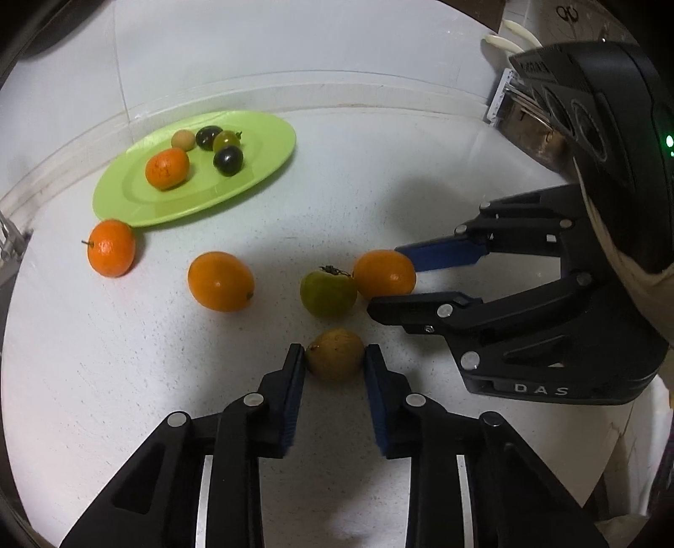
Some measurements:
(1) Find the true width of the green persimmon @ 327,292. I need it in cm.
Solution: Approx. 2.9 centimeters
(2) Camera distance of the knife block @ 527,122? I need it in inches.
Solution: Approx. 13.6 inches
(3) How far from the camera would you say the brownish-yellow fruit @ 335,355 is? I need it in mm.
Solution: Approx. 108 millimeters
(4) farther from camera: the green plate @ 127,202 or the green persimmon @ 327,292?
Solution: The green plate
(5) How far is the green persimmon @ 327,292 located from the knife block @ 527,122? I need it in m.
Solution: Approx. 0.577 meters
